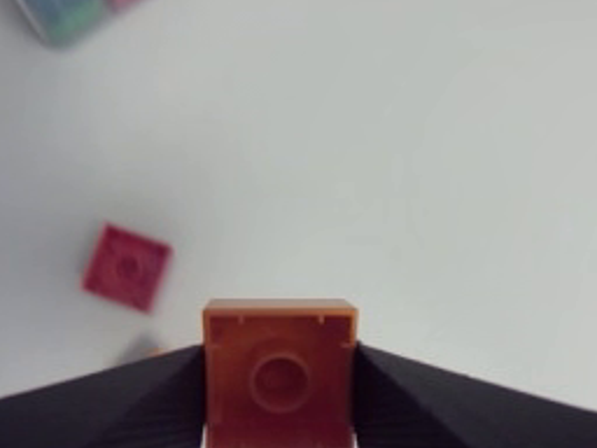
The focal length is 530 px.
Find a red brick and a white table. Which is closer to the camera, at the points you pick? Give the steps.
Red brick: at (124, 262), depth ≈ 22.2 cm
White table: at (565, 176), depth ≈ 28.7 cm
Compare the depths: 22.2 < 28.7
Closer: red brick
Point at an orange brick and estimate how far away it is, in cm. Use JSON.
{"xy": [278, 397], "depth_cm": 10.2}
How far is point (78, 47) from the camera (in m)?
0.267
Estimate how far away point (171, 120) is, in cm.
26.2
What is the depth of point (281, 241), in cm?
25.3
